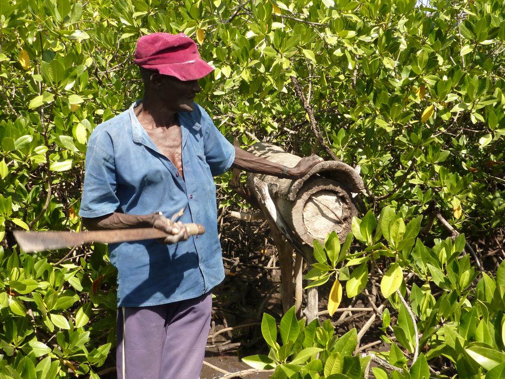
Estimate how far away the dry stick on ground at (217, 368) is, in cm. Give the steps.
Edges: (203, 362), (229, 374)
Physical size ~ 17.6 cm
Size in pixels = sqrt((229 - 203)**2 + (374 - 362)**2) = 29 px
Focal length ~ 480 px
Depth = focal length * physical size / size in pixels = 480 * 17.6 / 29 = 291.3 cm
